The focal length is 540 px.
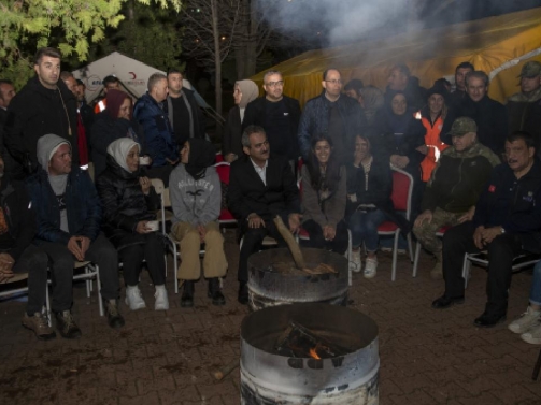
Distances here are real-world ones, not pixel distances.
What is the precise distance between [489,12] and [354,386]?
15937 mm

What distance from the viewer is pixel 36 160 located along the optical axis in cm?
542

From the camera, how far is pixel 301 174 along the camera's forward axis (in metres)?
6.14

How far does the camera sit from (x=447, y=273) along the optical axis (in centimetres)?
560

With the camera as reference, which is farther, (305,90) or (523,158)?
(305,90)

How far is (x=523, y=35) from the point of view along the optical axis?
7809mm

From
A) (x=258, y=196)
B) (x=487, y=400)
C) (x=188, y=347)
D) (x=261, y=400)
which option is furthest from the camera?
(x=258, y=196)

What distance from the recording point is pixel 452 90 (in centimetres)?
761

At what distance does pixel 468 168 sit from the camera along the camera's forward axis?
594cm

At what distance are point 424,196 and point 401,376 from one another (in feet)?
8.64

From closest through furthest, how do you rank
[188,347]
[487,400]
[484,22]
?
[487,400] → [188,347] → [484,22]

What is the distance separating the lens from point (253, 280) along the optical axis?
12.3 feet

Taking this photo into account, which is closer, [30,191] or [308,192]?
[30,191]

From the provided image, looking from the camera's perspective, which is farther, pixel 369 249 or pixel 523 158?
pixel 369 249

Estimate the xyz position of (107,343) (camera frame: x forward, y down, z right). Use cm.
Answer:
(481, 128, -148)

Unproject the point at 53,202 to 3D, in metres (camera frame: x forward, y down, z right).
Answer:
(5.15, 0.00, -2.12)

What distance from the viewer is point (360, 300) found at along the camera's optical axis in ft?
19.0

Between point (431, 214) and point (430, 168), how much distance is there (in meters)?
0.90

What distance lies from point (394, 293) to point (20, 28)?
17.0 ft

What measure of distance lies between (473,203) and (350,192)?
4.48 feet

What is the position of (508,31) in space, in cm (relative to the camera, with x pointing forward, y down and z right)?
(845, -266, 369)

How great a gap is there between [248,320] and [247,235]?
2.60 m

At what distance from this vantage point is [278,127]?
23.4 ft
